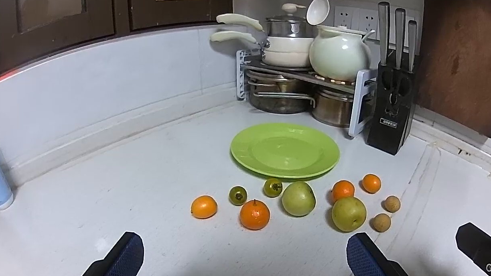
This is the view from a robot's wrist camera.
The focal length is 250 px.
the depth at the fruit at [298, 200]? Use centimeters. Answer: 33.2 centimeters
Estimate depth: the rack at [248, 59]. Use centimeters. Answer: 72.2 centimeters
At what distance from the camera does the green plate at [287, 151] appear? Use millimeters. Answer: 506 millimeters
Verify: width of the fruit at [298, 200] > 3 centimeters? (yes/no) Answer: Yes
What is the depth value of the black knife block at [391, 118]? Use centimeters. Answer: 47.8 centimeters
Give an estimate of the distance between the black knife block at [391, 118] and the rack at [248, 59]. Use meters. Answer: 0.459 meters
